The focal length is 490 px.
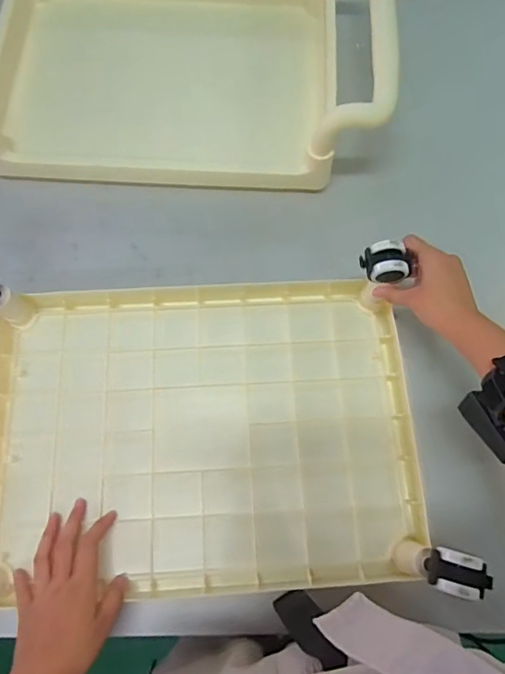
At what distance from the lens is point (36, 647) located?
434 millimetres

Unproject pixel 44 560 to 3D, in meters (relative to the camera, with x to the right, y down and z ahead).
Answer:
(-0.210, 0.226, 0.501)

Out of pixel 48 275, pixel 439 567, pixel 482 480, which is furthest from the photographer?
pixel 48 275

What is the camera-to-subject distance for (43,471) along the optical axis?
550mm

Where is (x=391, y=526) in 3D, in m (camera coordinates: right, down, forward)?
(0.152, 0.207, 0.539)

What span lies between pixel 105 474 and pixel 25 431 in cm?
10.6

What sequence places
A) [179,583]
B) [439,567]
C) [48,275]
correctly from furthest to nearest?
1. [48,275]
2. [179,583]
3. [439,567]

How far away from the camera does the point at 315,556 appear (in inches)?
20.83

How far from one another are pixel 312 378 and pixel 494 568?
29.3 centimetres

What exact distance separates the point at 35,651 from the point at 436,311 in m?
0.479

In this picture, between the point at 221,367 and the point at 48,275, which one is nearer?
the point at 221,367

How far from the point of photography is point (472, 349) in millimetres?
452

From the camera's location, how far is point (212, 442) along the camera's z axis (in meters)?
0.563

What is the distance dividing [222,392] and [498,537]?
14.06 inches

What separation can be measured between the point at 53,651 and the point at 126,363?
0.288m

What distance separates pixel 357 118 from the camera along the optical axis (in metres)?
0.577

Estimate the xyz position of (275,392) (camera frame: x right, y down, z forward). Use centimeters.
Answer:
(2.7, 6.4, 57.4)

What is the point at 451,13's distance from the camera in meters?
0.897

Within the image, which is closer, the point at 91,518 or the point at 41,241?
the point at 91,518

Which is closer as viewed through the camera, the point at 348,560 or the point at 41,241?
the point at 348,560

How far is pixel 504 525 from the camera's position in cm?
56.6

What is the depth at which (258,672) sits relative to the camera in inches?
16.17

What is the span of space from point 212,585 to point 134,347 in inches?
10.94
